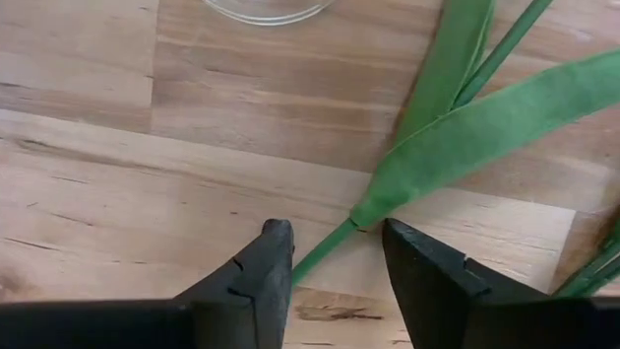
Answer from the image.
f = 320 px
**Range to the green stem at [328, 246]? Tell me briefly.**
89 mm, roughly.

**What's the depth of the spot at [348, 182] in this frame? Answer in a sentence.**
It's roughly 85 mm from the lens.

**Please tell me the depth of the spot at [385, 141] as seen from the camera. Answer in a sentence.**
It's about 84 mm away.

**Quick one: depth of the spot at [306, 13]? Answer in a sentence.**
Its depth is about 76 mm.

